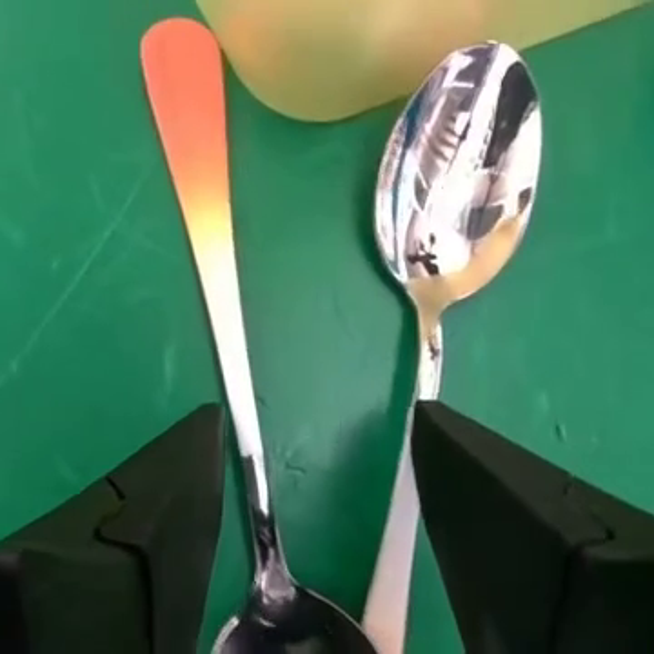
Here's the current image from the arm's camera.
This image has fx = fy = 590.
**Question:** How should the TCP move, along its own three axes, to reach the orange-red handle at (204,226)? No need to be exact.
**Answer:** 2 cm left, 3 cm up and 3 cm forward, gripper frame.

